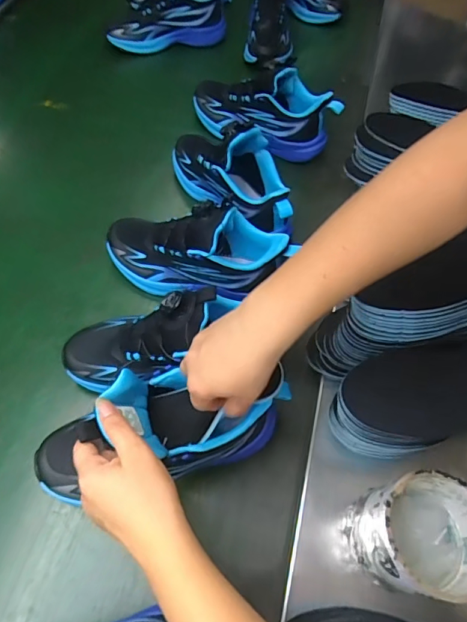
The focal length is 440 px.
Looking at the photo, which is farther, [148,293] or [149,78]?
[149,78]

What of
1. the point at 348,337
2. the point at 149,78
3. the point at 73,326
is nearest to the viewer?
the point at 348,337

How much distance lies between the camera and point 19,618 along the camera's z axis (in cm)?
41.2

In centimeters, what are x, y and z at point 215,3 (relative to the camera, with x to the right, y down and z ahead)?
(-3.6, -61.7, 83.5)

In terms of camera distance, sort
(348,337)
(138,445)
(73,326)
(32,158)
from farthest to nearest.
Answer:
(32,158)
(73,326)
(348,337)
(138,445)

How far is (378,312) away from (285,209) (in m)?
0.19

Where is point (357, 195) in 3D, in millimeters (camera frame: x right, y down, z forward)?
(86, -81, 301)

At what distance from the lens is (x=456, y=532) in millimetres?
386

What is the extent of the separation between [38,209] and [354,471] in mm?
577

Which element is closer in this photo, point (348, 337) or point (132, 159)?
point (348, 337)

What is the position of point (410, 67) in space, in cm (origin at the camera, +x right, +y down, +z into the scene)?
(53.9, -74.4, 129.3)

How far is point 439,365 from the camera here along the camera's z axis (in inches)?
16.68

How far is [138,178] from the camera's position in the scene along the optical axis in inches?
28.18

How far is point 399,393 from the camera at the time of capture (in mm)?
411

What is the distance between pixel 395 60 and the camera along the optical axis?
1.26 meters

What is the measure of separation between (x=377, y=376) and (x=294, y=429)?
126mm

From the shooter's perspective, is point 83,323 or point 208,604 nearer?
point 208,604

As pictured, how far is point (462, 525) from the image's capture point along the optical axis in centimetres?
37.7

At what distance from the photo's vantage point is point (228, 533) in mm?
453

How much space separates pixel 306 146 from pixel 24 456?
1.911ft

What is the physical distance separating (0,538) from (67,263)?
339 mm

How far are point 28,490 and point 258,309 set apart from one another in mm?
331

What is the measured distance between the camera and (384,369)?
1.368 ft
